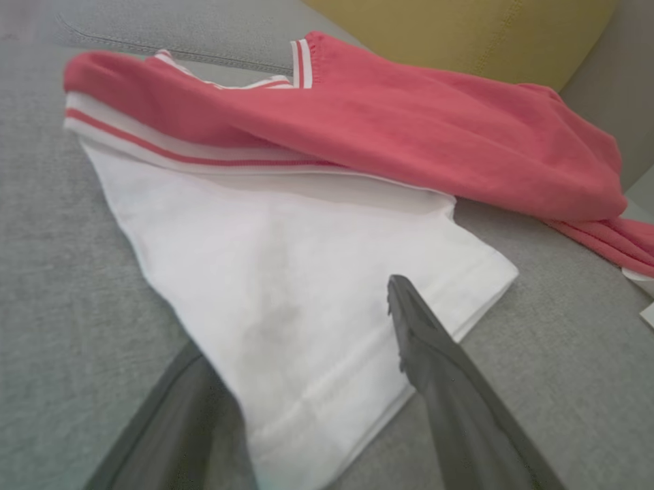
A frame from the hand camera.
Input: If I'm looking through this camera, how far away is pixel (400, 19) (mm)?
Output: 606 millimetres
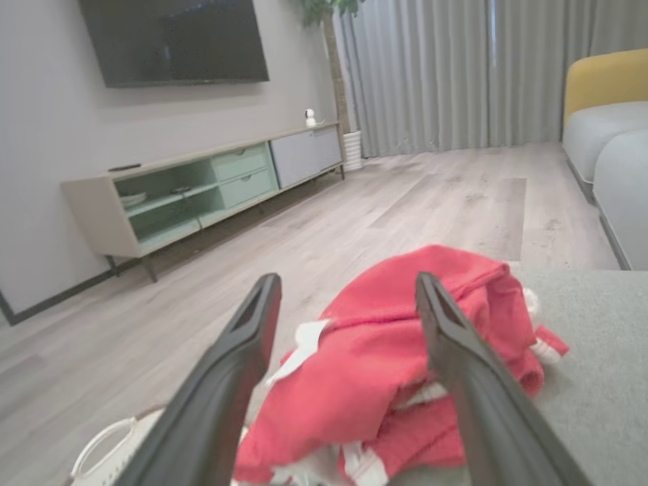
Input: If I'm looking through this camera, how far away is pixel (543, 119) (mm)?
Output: 2994 millimetres
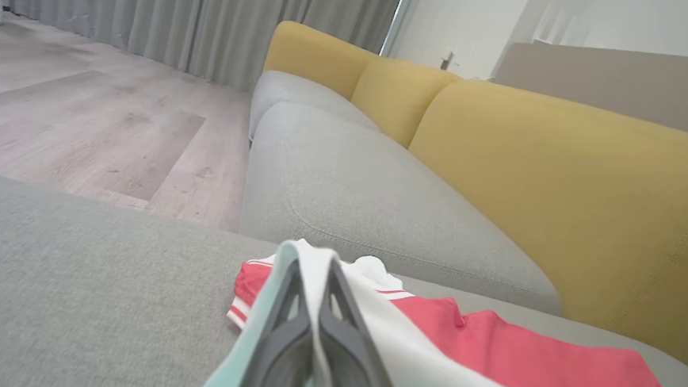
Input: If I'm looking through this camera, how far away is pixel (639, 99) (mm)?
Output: 1160 millimetres
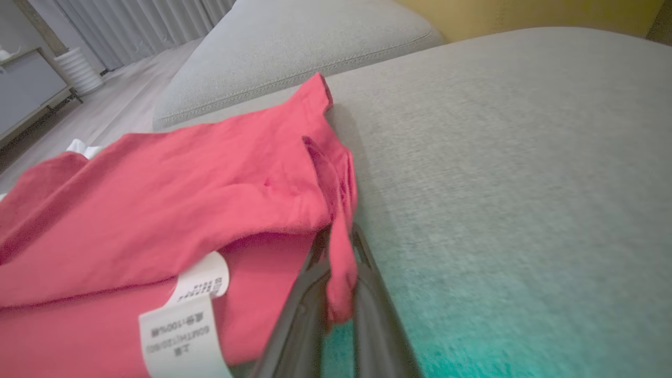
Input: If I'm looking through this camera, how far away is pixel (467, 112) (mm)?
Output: 161 millimetres
